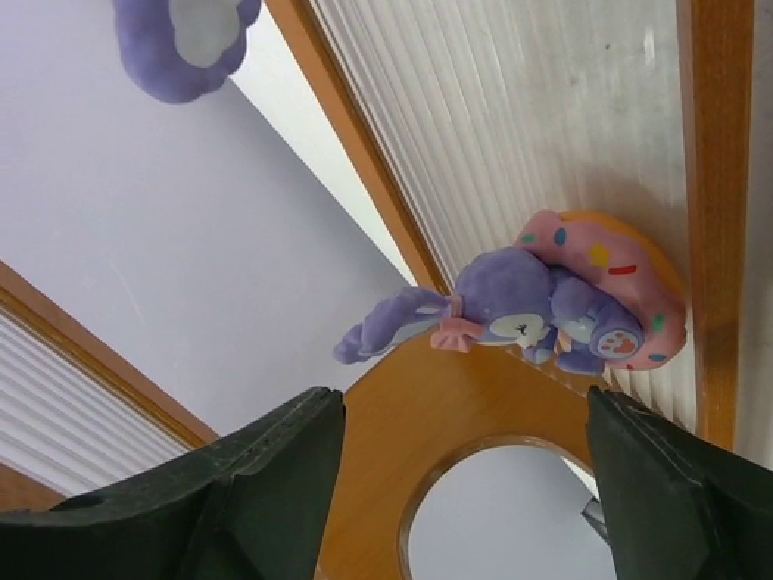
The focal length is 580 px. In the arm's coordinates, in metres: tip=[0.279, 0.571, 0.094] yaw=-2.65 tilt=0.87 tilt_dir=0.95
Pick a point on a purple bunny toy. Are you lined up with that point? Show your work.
Purple bunny toy: pixel (519, 301)
Spot straight below the gripper: (588, 249)
Offset right in the picture ≈ -0.004 m
Offset up in the picture ≈ -0.009 m
Picture right, in the arm's axes = (cos(yaw), sin(yaw)) = (cos(-2.65), sin(-2.65)) = (-0.882, -0.472)
Picture up, in the arm's axes = (-sin(yaw), cos(yaw)) = (0.472, -0.882)
Move = offset right × picture right + offset up × picture up = -0.004 × (-0.882, -0.472) + (-0.009) × (0.472, -0.882) = (-0.001, 0.010) m
New position = tip + move = (0.279, 0.571) + (-0.001, 0.010) = (0.278, 0.581) m
Length of the move = √((-0.001)² + 0.010²) = 0.010 m
Lined up (within 0.02 m)? 0.010 < 0.02, so yes
